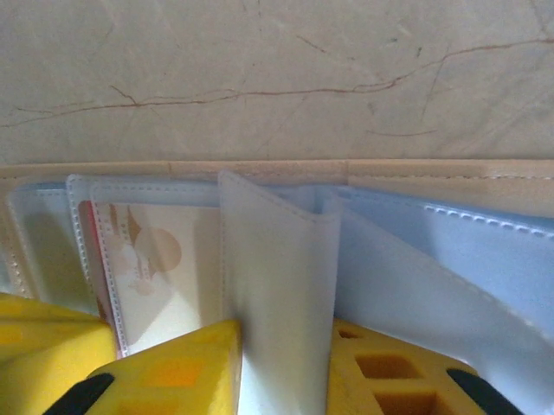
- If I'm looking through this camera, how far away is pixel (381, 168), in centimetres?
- The depth is 7.5 cm.
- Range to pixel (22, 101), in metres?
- About 0.090 m from the camera.
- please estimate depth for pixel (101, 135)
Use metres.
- Pixel (101, 135) sits about 0.089 m away.
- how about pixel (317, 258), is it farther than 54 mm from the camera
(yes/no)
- yes
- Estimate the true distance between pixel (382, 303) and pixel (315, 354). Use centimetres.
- 2.0 cm
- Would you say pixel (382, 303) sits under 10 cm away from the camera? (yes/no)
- yes
